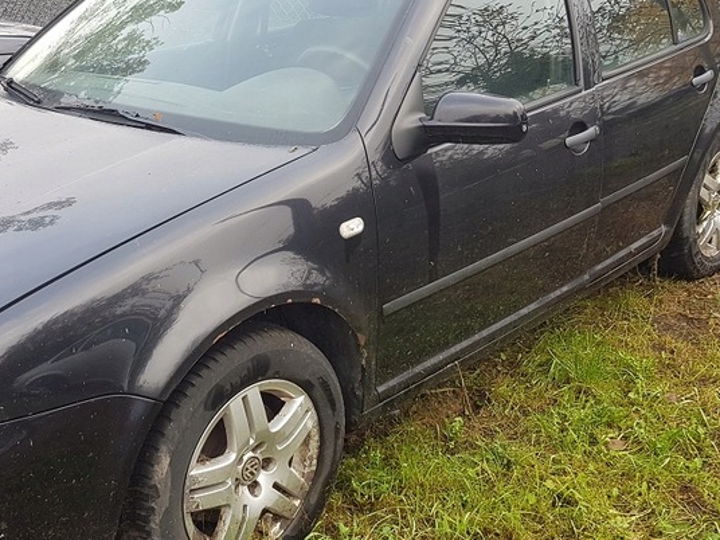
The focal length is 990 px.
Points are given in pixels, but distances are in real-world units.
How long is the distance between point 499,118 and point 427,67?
32cm

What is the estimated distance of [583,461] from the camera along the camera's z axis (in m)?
3.26

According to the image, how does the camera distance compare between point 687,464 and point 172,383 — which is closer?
point 172,383

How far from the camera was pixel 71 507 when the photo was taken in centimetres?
214

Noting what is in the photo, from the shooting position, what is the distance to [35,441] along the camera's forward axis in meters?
2.04

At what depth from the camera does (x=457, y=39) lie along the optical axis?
310cm

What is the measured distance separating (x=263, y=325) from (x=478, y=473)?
1.00 meters

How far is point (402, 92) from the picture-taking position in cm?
284

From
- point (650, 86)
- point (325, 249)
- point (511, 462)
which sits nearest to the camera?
point (325, 249)

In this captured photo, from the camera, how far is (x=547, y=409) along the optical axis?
358 cm

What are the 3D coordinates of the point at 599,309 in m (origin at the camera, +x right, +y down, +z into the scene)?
(1.01, 0.17, 4.38)

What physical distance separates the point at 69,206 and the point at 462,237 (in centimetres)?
123

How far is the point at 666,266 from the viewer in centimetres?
458

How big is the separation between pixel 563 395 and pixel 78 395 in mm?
2049

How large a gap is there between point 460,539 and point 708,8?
2695 mm

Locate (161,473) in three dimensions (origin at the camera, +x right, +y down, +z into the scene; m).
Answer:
(-0.46, 0.47, 2.28)

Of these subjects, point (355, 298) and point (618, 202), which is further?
point (618, 202)

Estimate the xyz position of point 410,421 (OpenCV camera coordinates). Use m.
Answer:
(0.17, 0.52, 3.46)

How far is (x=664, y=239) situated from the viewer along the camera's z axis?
4.28 metres

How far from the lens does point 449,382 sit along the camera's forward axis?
12.0ft

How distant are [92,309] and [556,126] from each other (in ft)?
6.02

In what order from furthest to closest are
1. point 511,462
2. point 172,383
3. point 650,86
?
1. point 650,86
2. point 511,462
3. point 172,383

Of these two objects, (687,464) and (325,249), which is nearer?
(325,249)
